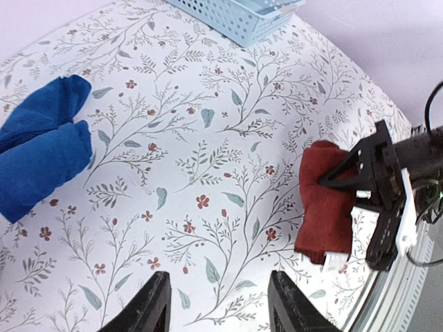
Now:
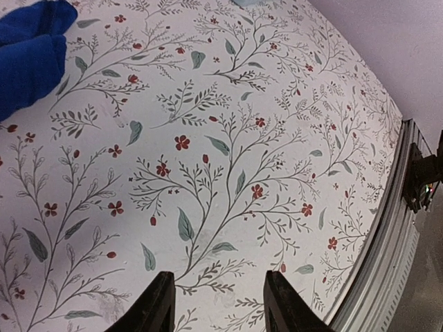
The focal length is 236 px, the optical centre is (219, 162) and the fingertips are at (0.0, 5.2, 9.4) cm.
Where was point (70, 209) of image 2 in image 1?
[117, 267]
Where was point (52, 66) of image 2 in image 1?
[82, 153]
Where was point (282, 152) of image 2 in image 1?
[291, 194]
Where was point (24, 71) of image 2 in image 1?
[58, 160]
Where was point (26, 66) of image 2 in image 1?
[59, 156]
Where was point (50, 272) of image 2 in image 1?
[105, 317]
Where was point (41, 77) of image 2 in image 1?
[74, 163]
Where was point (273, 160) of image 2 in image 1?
[284, 204]
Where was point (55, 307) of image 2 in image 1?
out of view
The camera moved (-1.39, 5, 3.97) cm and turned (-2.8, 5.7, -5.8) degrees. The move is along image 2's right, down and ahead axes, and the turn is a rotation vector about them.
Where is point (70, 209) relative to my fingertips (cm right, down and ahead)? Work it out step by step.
Same point in image 1: (117, 267)
Lens distortion: too large to triangulate
Depth by eye ≈ 17.9 cm
Right of the camera ≈ -13.2 cm
Down from the camera ≈ 4.1 cm
From the fingertips = (right, down, depth) − fingertips = (-13.2, 4.1, 17.9) − (0.0, 5.2, 9.4) = (-13.2, -1.1, 8.5) cm
Between the fingers? no
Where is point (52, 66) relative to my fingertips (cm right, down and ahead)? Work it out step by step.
Same point in image 1: (82, 153)
Lens distortion: too large to triangulate
Depth by eye ≈ 16.3 cm
Right of the camera ≈ -14.9 cm
Down from the camera ≈ -8.6 cm
From the fingertips = (right, down, depth) − fingertips = (-14.9, -8.6, 16.3) − (0.0, 5.2, 9.4) = (-14.9, -13.8, 6.9) cm
Between the fingers? no
